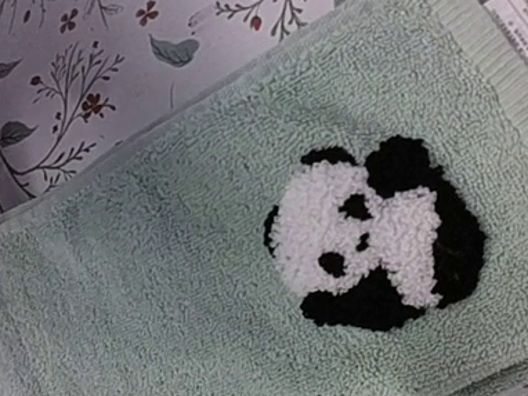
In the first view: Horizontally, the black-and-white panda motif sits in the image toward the right.
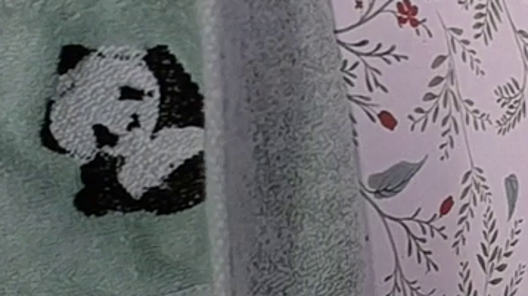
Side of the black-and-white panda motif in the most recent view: left.
